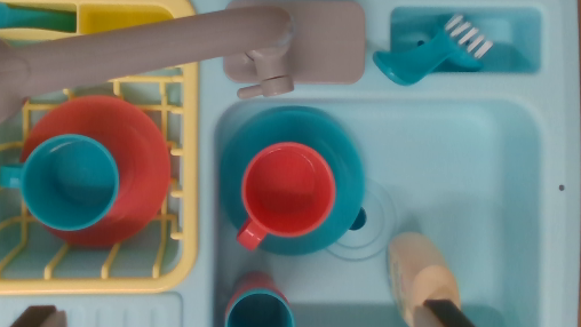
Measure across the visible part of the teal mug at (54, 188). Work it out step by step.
Physical size: about 6.2 cm
Edges: (32, 214), (97, 142)
Size in the image = sqrt((97 - 32)^2 + (214 - 142)^2) = 97 px
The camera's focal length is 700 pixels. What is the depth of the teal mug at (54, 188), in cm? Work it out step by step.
Depth = focal length * physical size / size in the image = 700 * 6.2 / 97 = 44.7 cm
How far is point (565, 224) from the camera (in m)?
0.427
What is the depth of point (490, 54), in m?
0.460
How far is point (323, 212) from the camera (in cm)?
43.9
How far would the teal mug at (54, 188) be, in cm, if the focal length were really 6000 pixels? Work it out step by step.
Depth = focal length * physical size / size in the image = 6000 * 6.2 / 97 = 383.5 cm
